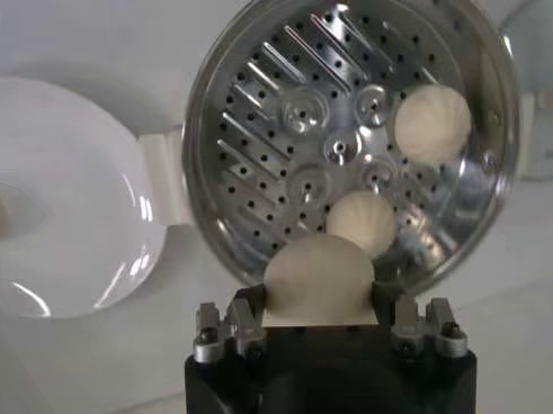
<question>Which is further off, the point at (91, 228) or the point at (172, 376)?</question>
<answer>point at (172, 376)</answer>
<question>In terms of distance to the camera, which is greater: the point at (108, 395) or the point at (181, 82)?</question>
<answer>point at (108, 395)</answer>
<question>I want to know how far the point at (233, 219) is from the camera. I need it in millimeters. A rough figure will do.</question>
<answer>394</answer>
